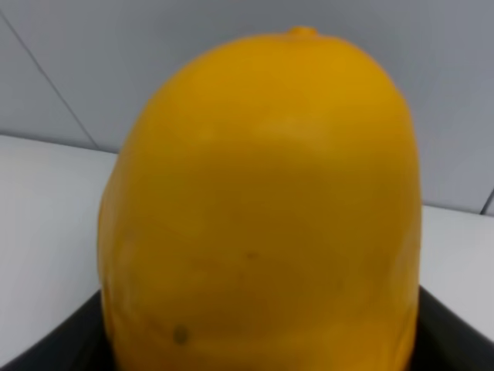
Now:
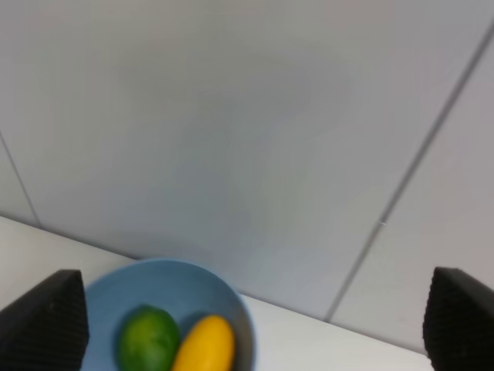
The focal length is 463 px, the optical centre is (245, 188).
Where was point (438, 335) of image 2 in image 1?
on the gripper
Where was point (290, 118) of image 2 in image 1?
out of view
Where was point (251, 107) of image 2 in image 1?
out of view
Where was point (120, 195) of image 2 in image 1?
[142, 68]
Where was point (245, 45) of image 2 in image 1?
out of view
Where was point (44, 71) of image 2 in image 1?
out of view
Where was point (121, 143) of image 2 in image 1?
out of view
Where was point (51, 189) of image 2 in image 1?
[63, 84]
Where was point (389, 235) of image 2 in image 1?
out of view
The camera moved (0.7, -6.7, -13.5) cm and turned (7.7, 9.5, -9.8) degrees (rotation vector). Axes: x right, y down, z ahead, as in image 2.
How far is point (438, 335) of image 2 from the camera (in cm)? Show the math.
In image 1: it moves with the camera, so can't triangulate
Depth by eye ≈ 11.4 cm
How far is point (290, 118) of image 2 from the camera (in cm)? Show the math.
In image 1: out of view, so can't triangulate
Depth by eye ≈ 31.6 cm
